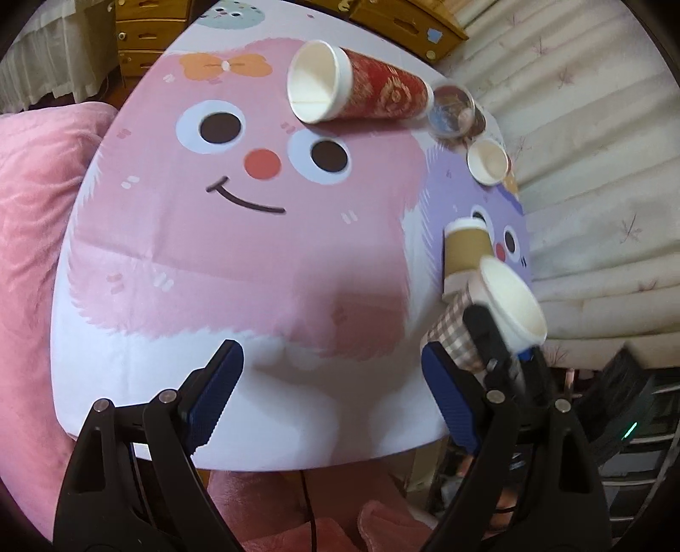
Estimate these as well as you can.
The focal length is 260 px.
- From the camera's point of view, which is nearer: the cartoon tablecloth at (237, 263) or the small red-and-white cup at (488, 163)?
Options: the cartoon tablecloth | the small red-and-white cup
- the cartoon tablecloth
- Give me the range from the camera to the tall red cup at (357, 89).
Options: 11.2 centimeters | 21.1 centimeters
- 21.1 centimeters
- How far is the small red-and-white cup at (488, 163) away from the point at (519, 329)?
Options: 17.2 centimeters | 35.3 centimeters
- 35.3 centimeters
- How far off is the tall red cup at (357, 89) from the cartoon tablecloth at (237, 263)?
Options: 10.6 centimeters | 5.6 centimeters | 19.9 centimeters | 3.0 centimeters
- 19.9 centimeters
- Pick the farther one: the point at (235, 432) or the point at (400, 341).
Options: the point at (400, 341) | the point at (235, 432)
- the point at (400, 341)
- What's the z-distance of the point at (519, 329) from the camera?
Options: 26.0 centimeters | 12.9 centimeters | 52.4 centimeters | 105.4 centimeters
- 12.9 centimeters
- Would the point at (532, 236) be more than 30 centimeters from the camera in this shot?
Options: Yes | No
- Yes
